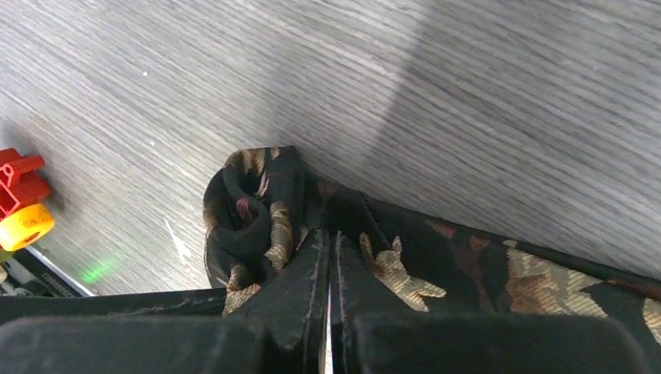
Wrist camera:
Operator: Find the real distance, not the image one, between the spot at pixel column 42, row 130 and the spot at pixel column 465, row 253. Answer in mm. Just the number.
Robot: 217
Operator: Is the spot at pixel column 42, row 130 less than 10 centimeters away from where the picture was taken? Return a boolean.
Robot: false
